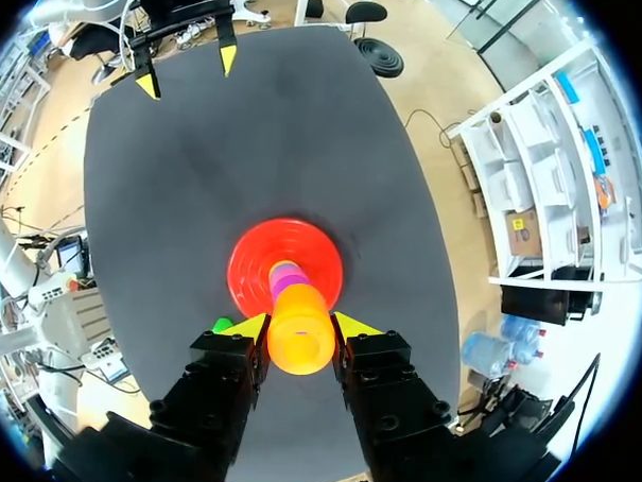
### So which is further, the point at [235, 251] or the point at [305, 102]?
The point at [305, 102].

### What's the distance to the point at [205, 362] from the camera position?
About 3 in.

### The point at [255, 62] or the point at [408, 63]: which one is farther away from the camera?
The point at [408, 63].

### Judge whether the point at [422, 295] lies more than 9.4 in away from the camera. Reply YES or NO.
YES.

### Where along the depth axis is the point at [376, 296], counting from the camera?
About 14 in.

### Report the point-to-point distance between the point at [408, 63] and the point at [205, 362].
About 79 in.

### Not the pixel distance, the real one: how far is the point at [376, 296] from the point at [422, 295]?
About 4 in.

